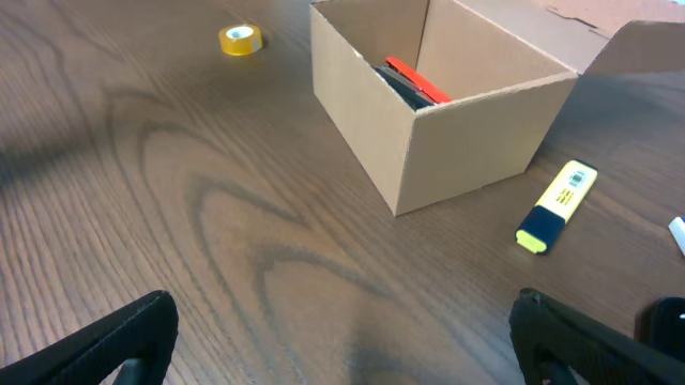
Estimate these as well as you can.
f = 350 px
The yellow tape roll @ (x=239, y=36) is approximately 5 cm in width.
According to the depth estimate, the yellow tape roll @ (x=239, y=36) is 45 cm from the camera.
